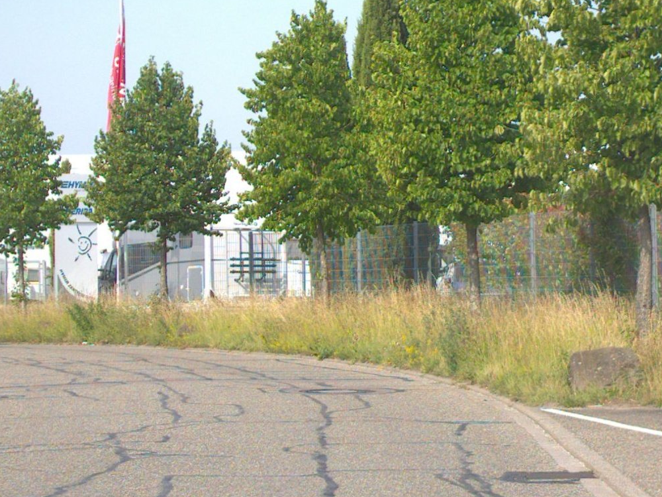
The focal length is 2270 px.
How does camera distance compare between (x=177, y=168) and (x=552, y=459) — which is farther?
(x=177, y=168)

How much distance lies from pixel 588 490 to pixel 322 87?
23580 mm

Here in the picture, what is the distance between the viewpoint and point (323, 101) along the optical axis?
37.5 metres

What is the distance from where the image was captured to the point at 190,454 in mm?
17218

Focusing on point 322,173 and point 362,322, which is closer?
point 362,322

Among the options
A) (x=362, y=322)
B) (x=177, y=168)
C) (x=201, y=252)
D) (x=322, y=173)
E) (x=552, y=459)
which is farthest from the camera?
(x=201, y=252)

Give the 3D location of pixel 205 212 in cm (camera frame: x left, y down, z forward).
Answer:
(248, -70, 4488)

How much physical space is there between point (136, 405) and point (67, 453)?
5459 mm

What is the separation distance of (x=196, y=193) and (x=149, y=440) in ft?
85.0

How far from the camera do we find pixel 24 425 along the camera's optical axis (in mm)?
20744

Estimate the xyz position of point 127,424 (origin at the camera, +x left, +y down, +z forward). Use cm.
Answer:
(183, 157, 2037)

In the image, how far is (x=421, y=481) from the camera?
15207mm

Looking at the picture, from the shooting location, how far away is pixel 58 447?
60.0 ft

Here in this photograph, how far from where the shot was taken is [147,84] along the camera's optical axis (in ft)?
177

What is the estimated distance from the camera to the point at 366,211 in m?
38.0

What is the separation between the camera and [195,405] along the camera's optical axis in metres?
22.8

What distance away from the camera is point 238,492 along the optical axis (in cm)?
1453

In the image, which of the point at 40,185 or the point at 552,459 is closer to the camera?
the point at 552,459

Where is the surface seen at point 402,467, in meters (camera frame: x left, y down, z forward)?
(-0.51, 1.56, 16.28)

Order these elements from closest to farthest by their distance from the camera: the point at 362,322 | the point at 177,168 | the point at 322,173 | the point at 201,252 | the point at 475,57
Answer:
the point at 475,57 < the point at 362,322 < the point at 322,173 < the point at 177,168 < the point at 201,252

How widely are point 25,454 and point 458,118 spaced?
1323 centimetres

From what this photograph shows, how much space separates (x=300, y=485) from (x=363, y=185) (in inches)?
899

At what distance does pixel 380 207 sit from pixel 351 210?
50 centimetres
